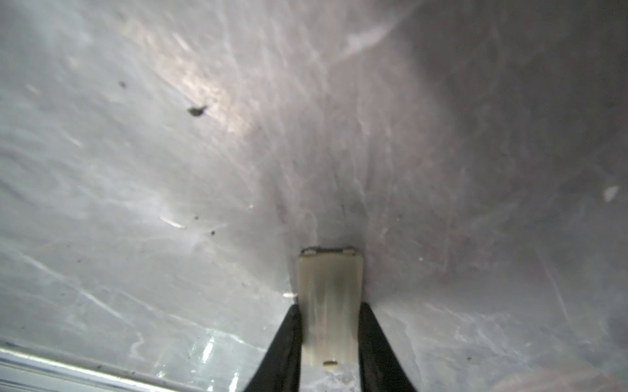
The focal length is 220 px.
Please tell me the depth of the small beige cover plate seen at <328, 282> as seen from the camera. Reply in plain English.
About 8.2 centimetres from the camera.

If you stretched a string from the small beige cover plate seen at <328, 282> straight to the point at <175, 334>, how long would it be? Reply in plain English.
The distance is about 8.7 centimetres.

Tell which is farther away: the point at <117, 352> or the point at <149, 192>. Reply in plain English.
The point at <117, 352>, I'd say.

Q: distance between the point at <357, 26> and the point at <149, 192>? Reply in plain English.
Roughly 7.0 centimetres in a straight line.

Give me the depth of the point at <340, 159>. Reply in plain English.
Somewhere near 6.1 centimetres.

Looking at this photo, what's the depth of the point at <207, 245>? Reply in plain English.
It's about 7.7 centimetres away.

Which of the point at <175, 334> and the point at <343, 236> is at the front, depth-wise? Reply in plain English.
The point at <343, 236> is closer.

